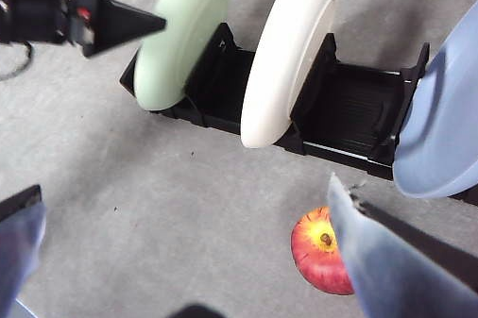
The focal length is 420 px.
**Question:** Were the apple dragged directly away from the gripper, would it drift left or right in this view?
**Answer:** right

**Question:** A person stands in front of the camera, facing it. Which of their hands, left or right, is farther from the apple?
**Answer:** right

